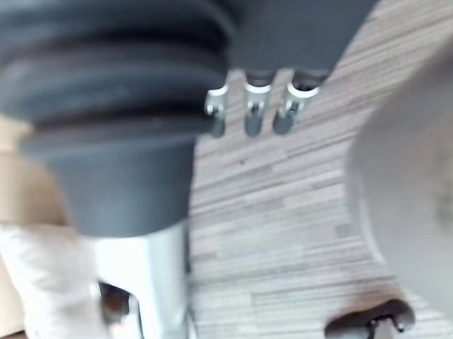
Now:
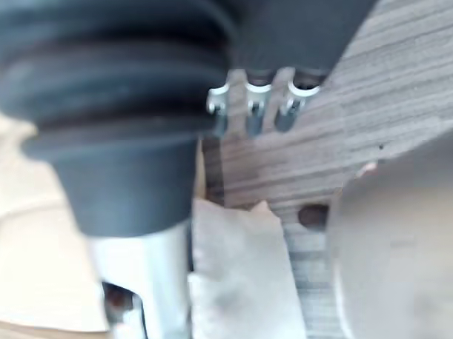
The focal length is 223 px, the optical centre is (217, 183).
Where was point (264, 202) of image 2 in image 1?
hidden
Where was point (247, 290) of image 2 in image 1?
hidden
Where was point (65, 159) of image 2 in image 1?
on the gripper
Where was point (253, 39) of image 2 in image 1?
on the gripper
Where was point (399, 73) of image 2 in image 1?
hidden
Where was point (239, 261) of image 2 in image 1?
hidden
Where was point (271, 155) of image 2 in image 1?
hidden
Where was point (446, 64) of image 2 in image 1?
hidden
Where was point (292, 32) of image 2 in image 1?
on the gripper
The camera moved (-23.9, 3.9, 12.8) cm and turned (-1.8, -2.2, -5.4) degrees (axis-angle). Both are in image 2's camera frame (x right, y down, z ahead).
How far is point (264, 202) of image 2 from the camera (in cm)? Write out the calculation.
Same point in image 1: hidden, so can't triangulate
Estimated depth ≈ 55.9 cm
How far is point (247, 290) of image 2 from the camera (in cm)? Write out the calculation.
Same point in image 1: hidden, so can't triangulate
Estimated depth ≈ 30.5 cm
